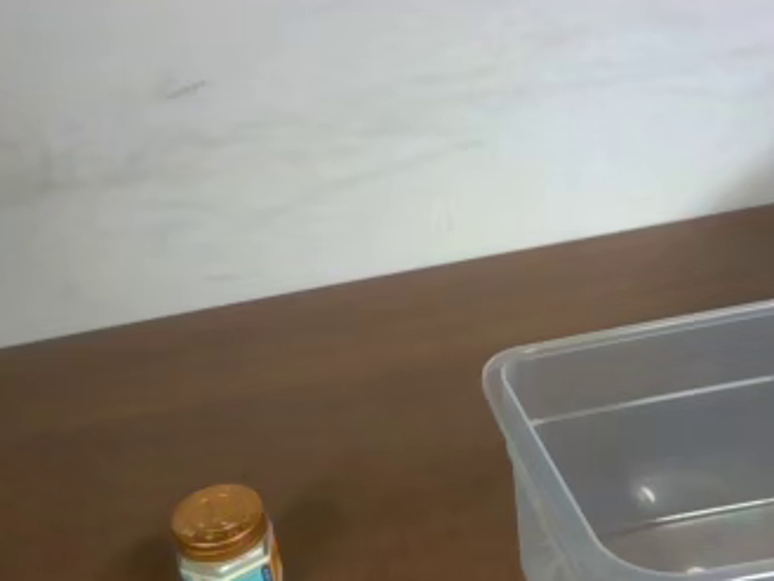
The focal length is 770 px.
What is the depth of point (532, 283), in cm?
58.1
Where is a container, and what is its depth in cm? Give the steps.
Location: (219, 523)
Edge pixels: (179, 567), (275, 543)
Apparent size = √((275 - 179)² + (567 - 543)²) = 99 px
Actual size ≈ 4.1 cm
Distance = focal length · actual size / apparent size = 770 · 4.1 / 99 = 31.9 cm
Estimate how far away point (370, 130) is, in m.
0.576
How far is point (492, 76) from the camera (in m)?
0.564
